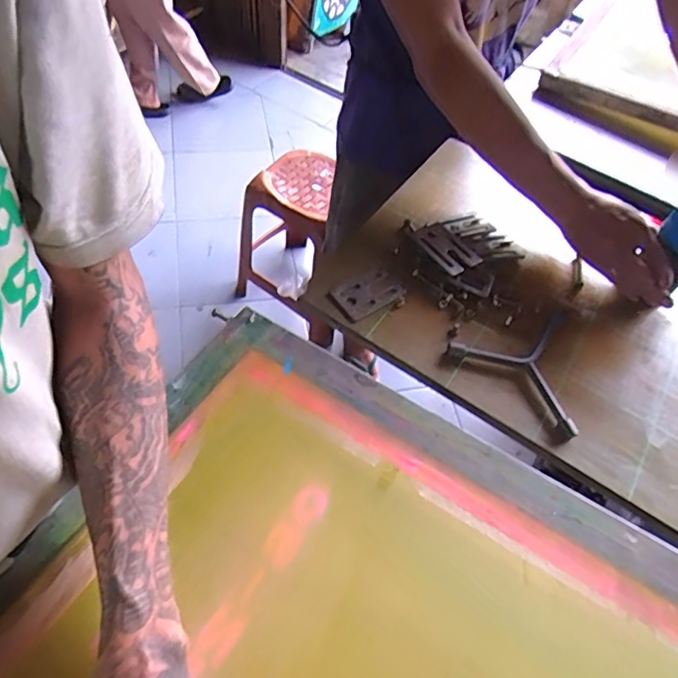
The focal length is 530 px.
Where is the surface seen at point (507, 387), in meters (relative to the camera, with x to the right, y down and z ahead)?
(0.178, 0.052, 0.556)

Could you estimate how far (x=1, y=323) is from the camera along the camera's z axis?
0.286 meters

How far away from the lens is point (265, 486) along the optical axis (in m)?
0.432

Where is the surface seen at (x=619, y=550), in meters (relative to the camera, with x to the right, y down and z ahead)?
(0.227, 0.171, 0.425)

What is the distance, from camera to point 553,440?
0.533 meters

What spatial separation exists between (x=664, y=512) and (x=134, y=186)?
1.770ft

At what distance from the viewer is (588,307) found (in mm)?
638

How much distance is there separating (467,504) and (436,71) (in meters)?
0.537

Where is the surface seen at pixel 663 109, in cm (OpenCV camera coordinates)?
(51.5, -36.5, 83.5)

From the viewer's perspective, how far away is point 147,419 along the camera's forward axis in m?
0.372

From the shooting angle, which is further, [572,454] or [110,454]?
[572,454]

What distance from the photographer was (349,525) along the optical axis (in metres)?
0.426

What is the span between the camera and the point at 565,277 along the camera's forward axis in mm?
660

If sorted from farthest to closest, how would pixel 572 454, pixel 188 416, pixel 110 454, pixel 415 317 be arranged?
pixel 415 317, pixel 572 454, pixel 188 416, pixel 110 454

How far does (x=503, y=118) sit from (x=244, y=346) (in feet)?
1.294

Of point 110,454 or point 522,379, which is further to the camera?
point 522,379

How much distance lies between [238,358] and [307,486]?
0.478ft

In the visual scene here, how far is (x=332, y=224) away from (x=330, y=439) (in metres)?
0.705

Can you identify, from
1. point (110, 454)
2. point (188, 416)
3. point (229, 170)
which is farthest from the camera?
point (229, 170)

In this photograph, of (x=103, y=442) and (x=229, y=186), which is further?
(x=229, y=186)

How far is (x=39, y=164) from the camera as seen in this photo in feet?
0.885

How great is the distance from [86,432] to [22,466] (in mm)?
46

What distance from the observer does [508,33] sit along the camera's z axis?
826 mm
